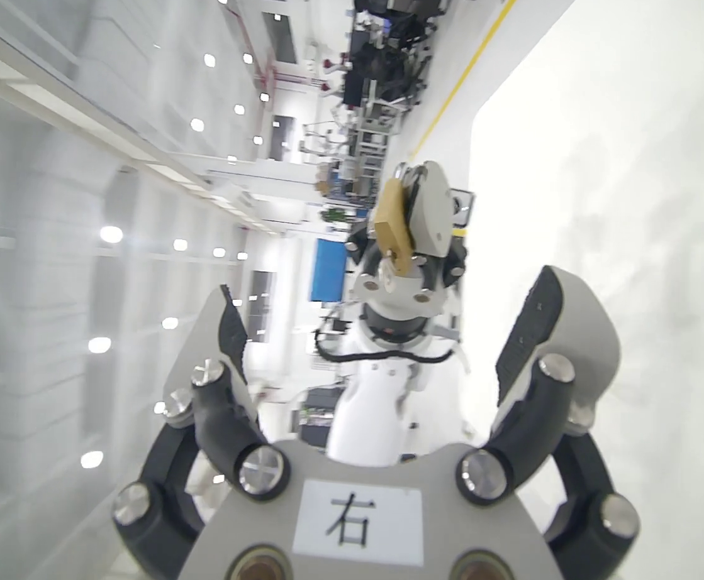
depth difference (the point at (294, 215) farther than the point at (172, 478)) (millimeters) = 6861
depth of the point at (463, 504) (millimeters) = 67
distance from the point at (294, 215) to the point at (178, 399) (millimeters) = 7188
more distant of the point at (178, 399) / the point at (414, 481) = point at (178, 399)
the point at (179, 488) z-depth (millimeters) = 84
